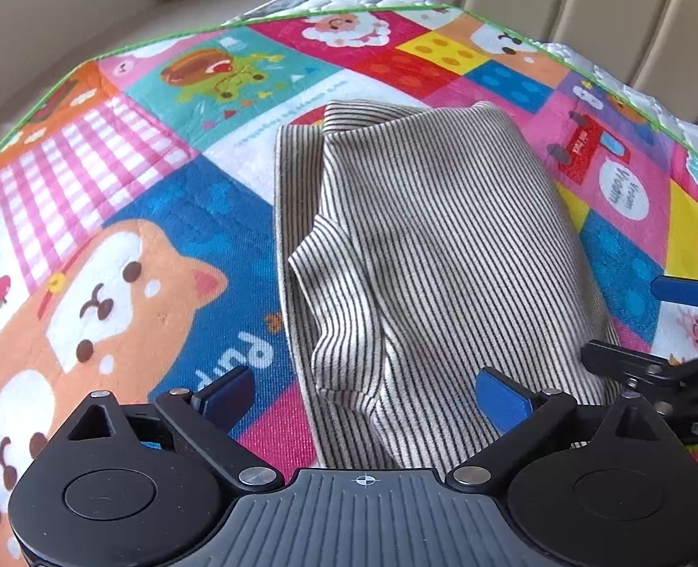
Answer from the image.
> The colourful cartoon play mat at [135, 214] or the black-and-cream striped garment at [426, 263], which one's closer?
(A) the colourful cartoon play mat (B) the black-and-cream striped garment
(B) the black-and-cream striped garment
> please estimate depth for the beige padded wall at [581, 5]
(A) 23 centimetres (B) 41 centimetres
(B) 41 centimetres
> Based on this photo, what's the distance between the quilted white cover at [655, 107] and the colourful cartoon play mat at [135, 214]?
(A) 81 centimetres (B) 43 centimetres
(A) 81 centimetres
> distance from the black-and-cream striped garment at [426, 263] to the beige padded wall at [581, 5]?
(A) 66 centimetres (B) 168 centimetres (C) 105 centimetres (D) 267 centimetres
(A) 66 centimetres
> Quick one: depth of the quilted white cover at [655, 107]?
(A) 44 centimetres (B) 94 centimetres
(A) 44 centimetres
